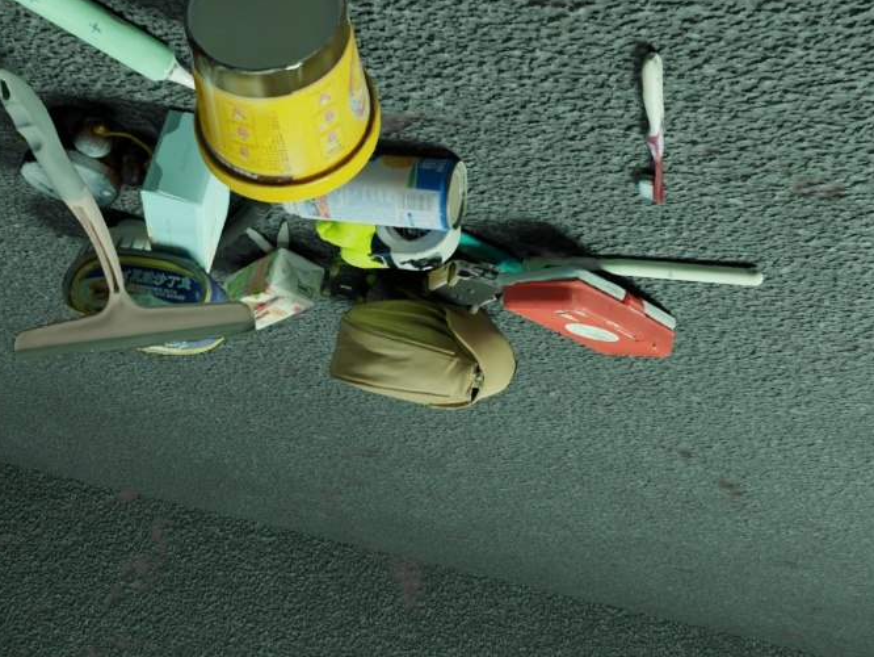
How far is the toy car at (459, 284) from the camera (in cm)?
105.4
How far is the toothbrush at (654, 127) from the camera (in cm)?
78.2
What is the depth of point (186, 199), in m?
0.962
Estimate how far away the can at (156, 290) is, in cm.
100.8
